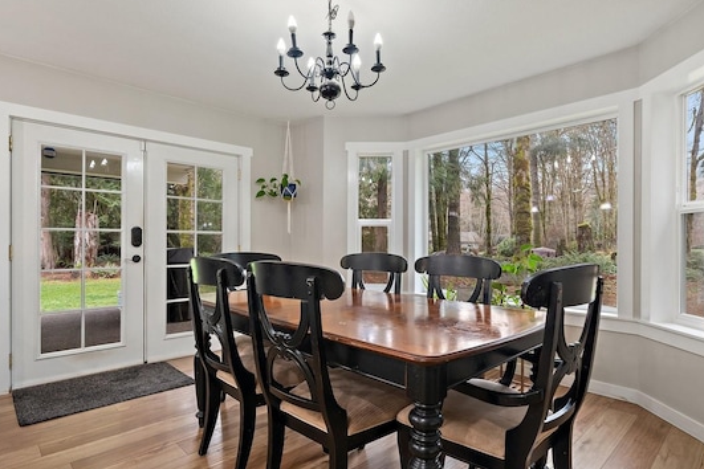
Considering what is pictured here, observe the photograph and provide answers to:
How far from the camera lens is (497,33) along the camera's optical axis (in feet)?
8.49

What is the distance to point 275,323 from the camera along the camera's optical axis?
174 centimetres

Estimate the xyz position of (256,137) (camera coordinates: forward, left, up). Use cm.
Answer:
(443, 102, 104)

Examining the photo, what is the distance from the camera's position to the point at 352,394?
1.62m

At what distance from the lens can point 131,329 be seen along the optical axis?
141 inches

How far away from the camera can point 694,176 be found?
238cm

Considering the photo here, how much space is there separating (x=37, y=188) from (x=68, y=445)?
199 centimetres

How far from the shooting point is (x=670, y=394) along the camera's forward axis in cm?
230

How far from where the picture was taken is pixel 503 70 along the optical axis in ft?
10.3

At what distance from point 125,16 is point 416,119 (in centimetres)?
259

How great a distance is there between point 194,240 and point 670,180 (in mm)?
3904

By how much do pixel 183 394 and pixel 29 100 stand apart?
2.46 metres

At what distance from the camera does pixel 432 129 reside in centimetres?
399

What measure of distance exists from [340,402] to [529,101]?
286cm

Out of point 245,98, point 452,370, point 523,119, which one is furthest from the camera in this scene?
point 245,98

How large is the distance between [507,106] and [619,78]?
841 millimetres

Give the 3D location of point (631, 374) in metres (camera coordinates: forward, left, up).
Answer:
(2.60, -1.92, -0.96)

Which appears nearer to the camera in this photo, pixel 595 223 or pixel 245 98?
pixel 595 223

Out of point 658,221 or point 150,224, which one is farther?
point 150,224

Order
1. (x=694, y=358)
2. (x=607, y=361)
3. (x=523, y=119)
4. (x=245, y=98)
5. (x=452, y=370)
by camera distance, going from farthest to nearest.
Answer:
(x=245, y=98) → (x=523, y=119) → (x=607, y=361) → (x=694, y=358) → (x=452, y=370)

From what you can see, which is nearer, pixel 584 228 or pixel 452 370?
pixel 452 370

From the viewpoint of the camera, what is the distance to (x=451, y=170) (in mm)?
3986

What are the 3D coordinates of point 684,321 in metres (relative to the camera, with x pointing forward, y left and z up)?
(2.40, -2.10, -0.55)
